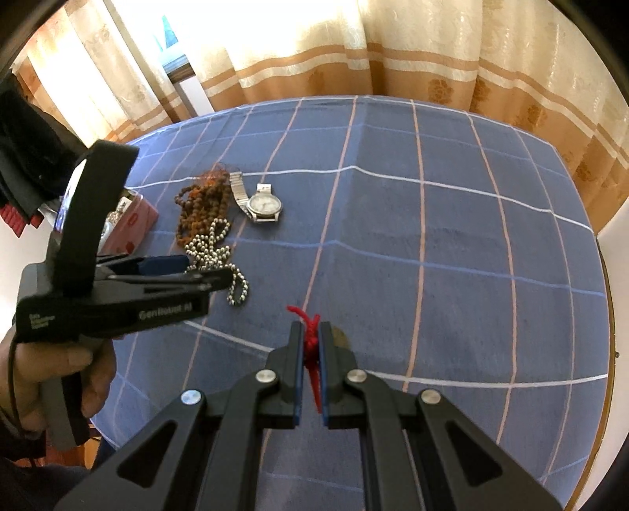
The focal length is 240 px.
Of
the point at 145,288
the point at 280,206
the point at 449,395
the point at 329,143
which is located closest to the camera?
the point at 145,288

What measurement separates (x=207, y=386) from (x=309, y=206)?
0.613 feet

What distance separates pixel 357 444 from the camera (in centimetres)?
13.1

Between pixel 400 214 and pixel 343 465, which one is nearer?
pixel 343 465

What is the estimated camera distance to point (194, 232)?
0.765 feet

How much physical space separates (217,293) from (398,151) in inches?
9.60

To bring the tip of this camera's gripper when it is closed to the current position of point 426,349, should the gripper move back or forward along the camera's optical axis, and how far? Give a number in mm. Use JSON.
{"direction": "forward", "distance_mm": 21}

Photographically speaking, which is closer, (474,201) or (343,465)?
(343,465)

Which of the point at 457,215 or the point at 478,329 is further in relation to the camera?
the point at 457,215

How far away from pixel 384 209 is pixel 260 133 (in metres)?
0.227

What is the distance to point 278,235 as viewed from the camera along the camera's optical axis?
8.65 inches

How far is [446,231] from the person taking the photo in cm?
18.6

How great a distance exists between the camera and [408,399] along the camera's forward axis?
68 millimetres

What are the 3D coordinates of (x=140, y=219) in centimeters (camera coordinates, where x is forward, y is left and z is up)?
(26.3, 22.4, 6.5)

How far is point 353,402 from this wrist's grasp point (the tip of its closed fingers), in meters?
0.061

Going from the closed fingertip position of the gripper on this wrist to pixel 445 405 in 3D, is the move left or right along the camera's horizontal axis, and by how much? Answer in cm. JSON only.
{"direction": "right", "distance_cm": 4.3}

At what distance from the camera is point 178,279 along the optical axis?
132 millimetres

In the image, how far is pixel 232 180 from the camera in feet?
0.795

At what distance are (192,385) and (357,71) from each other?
74.4 centimetres

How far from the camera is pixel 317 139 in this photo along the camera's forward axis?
273mm

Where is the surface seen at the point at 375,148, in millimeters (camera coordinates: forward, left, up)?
(245, -78, 137)

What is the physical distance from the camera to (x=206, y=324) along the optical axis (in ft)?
0.643

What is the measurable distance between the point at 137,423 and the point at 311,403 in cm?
19.1

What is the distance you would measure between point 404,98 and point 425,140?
0.121m

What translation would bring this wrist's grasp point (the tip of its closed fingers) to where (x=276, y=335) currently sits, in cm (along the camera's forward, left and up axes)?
(4.9, 2.5, -1.5)

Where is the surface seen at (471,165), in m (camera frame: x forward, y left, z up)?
(0.211, -0.189, 0.118)

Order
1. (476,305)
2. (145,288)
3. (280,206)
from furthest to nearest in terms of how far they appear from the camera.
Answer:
(280,206), (476,305), (145,288)
